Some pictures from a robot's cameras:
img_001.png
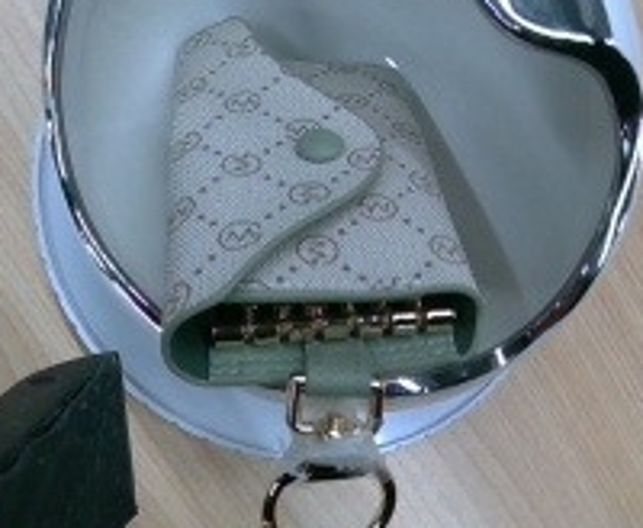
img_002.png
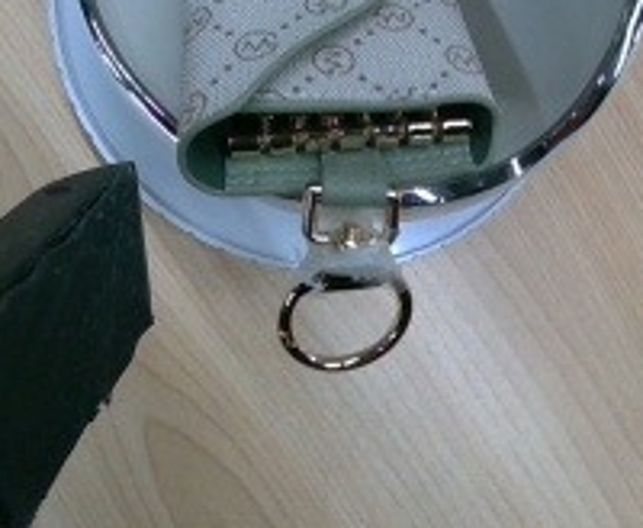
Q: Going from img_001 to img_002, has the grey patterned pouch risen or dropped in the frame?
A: risen
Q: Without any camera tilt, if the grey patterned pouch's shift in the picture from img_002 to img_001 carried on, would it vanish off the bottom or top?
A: bottom
